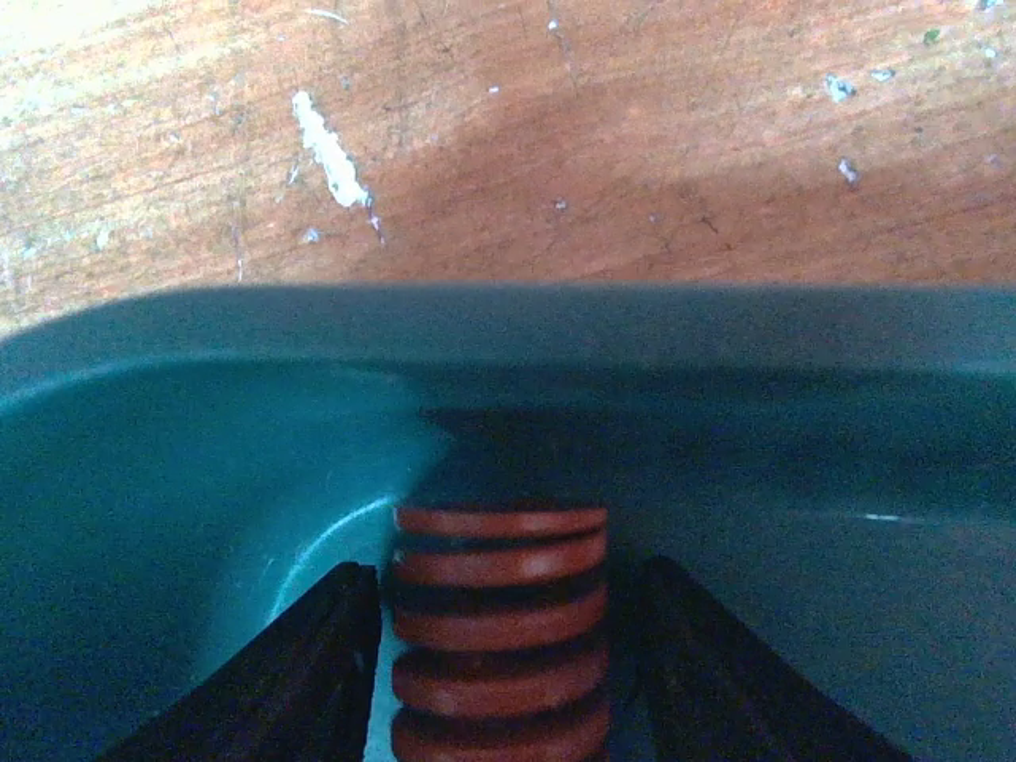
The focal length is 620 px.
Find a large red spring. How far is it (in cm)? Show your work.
Location: (502, 588)
Endpoints: (396, 633), (602, 633)
Size in pixels = 602 - 396 = 206 px
Real size ~ 2.8 cm
Distance = focal length * real size / size in pixels = 620 * 2.8 / 206 = 8.4 cm
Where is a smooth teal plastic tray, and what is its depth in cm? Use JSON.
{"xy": [799, 456], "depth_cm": 9.2}
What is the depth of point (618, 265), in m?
0.107
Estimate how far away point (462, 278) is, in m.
0.111
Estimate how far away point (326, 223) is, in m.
0.116
